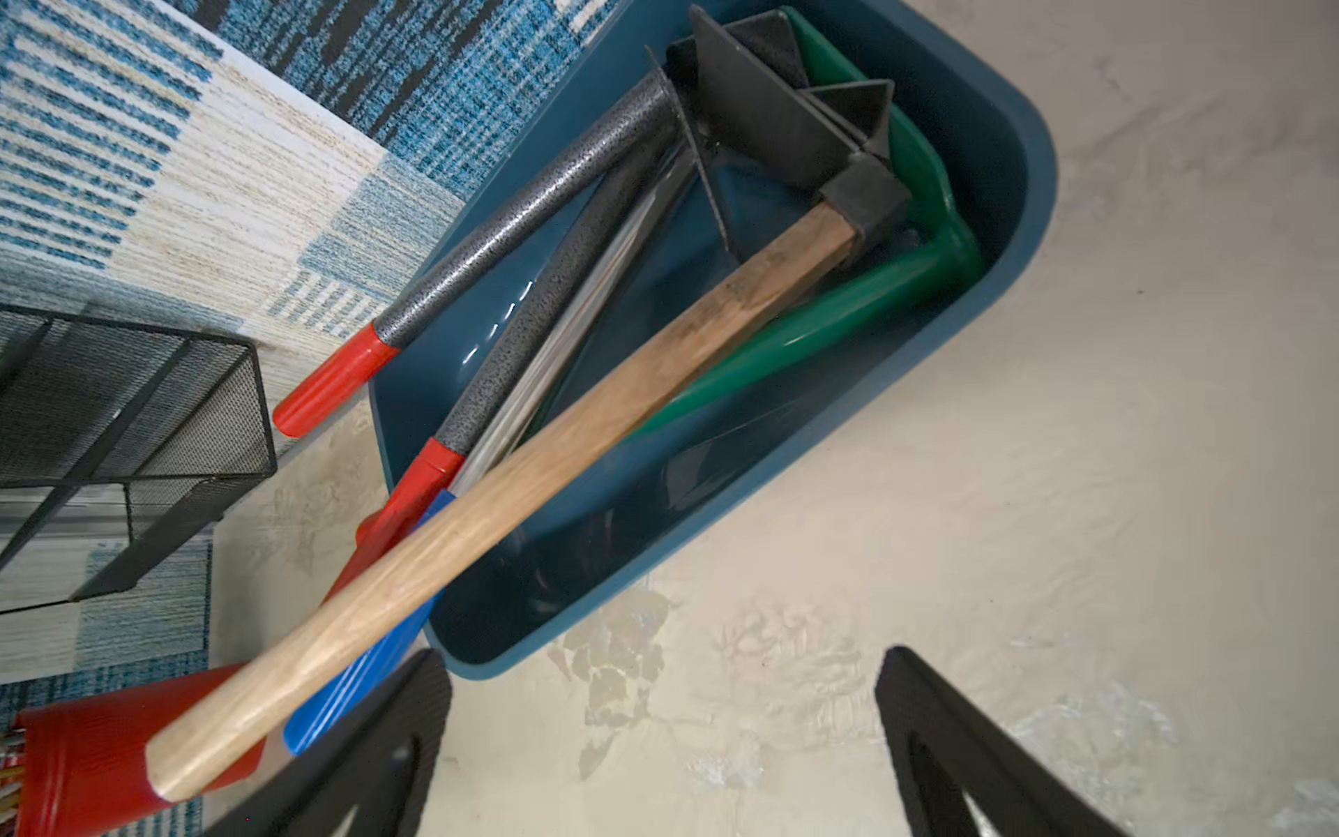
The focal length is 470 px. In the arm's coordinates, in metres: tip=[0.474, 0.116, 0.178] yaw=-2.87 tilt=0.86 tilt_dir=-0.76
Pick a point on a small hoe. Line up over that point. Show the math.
Small hoe: at (524, 211)
Where the gripper would land: (834, 600)
Offset right in the picture ~ -0.142 m
Offset up in the picture ~ 0.199 m
Picture right, in the arm's axes = (cos(yaw), sin(yaw)) = (cos(-2.87), sin(-2.87)) = (-0.963, -0.268)
Picture up, in the arm's axes = (-sin(yaw), cos(yaw)) = (0.268, -0.963)
Move = offset right * picture right + offset up * picture up = -0.142 * (-0.963, -0.268) + 0.199 * (0.268, -0.963) = (0.190, -0.154) m
Target = tip + move = (0.474, 0.116) + (0.190, -0.154) = (0.664, -0.038) m
Distance to move = sqrt(0.190**2 + (-0.154)**2) = 0.245 m
Lined up before moving (within 0.02 m)? 0.245 >= 0.02, so no
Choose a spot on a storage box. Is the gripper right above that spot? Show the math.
Storage box: at (1014, 239)
Where the gripper would land: (834, 600)
Offset right in the picture ~ 0.081 m
Offset up in the picture ~ 0.115 m
Picture right, in the arm's axes = (cos(yaw), sin(yaw)) = (cos(-2.87), sin(-2.87)) = (-0.963, -0.268)
Picture up, in the arm's axes = (-sin(yaw), cos(yaw)) = (0.268, -0.963)
Move = offset right * picture right + offset up * picture up = 0.081 * (-0.963, -0.268) + 0.115 * (0.268, -0.963) = (-0.047, -0.132) m
Target = tip + move = (0.474, 0.116) + (-0.047, -0.132) = (0.427, -0.016) m
Distance to move = sqrt((-0.047)**2 + (-0.132)**2) = 0.140 m
Lined up (within 0.02 m)? 0.140 >= 0.02, so no
